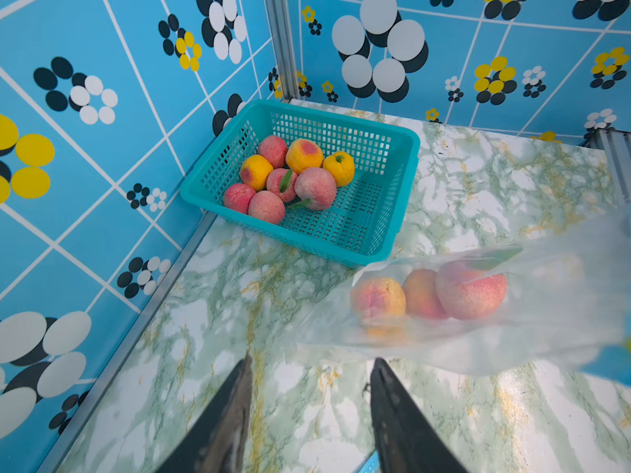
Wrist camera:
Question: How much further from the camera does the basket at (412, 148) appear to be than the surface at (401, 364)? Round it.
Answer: About 6 cm.

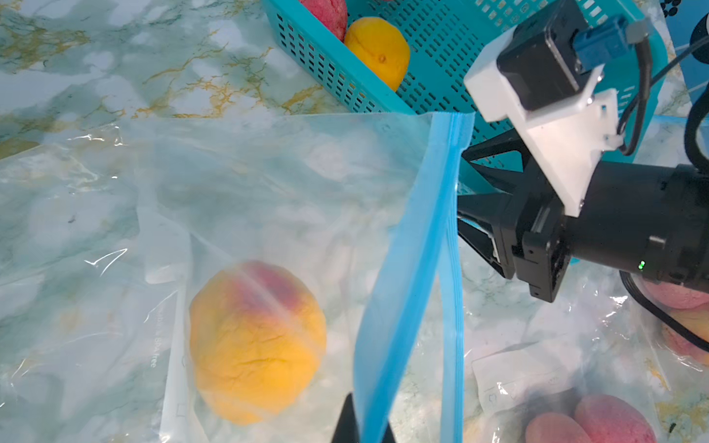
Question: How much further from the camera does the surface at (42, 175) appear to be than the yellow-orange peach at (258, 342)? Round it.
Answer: About 6 cm.

